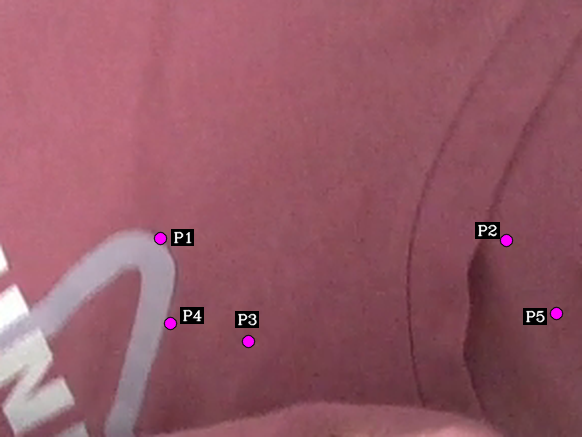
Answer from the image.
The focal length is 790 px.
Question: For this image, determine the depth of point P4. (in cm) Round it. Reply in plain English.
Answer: It's 25 centimetres away.

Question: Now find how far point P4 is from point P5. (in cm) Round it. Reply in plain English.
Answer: The distance is about 11 centimetres.

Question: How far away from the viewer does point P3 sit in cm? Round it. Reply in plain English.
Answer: About 23 centimetres.

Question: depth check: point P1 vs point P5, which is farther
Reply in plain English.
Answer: The more distant is point P1.

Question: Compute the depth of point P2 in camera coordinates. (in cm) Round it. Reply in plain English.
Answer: I'd say 20 centimetres.

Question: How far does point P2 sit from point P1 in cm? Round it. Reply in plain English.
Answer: It comes to 10 centimetres.

